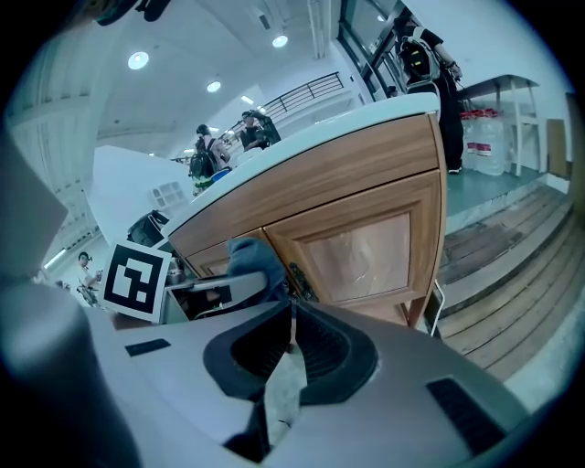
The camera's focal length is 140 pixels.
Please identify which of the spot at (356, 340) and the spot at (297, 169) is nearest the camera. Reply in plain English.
In the depth comparison of the spot at (356, 340) and the spot at (297, 169), the closer one is the spot at (356, 340).
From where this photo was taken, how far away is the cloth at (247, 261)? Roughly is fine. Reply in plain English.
The z-distance from the camera to the cloth at (247, 261) is 7 inches.
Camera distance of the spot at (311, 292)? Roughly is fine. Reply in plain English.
The photo places the spot at (311, 292) at a depth of 11 inches.
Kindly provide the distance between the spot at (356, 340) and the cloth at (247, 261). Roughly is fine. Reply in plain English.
Going straight from the spot at (356, 340) to the cloth at (247, 261) covers 6 inches.
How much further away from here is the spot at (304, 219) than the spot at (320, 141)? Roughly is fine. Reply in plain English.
Taking the spot at (320, 141) as the reference, the spot at (304, 219) is farther away by 2 inches.
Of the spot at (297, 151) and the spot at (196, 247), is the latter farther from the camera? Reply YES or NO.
YES
